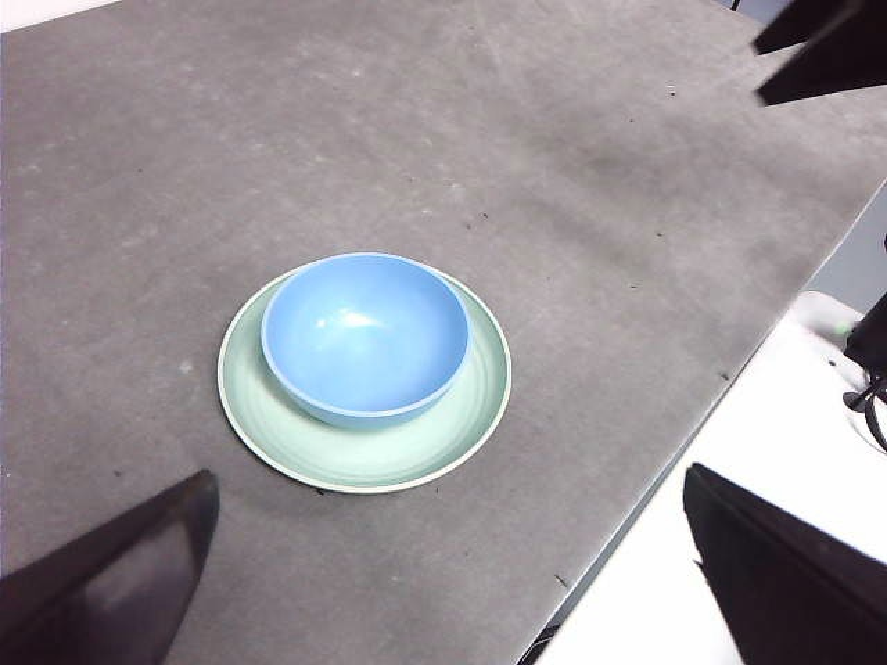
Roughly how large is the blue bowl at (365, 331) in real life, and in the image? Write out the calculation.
True size ≈ 14.1 cm
Edge pixels: (262, 340), (469, 340)
Apparent size = 469 − 262 = 207 px
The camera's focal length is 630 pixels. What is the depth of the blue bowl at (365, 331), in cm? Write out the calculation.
Distance from the camera = focal length × true size / apparent size = 630 × 14.1 / 207 = 42.9 cm
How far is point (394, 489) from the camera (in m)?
0.40
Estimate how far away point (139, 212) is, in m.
0.53
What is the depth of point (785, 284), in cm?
57.4
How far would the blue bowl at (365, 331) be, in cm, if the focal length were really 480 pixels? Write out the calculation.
Distance from the camera = focal length × true size / apparent size = 480 × 14.1 / 207 = 32.7 cm
